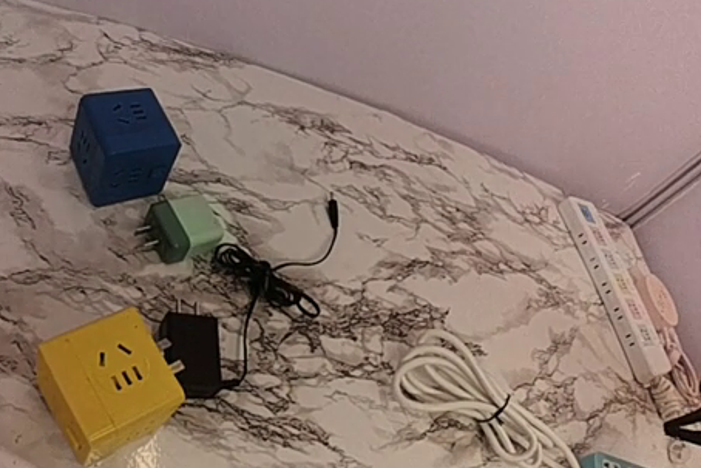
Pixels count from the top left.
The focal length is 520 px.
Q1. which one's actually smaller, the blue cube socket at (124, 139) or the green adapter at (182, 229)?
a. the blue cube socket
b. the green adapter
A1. b.

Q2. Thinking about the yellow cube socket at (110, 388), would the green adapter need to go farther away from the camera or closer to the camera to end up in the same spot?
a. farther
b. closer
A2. b.

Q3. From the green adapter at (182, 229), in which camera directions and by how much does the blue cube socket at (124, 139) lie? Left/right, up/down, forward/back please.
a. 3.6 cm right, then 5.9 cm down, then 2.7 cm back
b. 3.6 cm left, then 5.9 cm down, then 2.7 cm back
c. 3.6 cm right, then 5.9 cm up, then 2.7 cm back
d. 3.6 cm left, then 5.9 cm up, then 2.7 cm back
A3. d.

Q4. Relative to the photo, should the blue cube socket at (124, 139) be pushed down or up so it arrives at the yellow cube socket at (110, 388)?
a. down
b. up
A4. a.

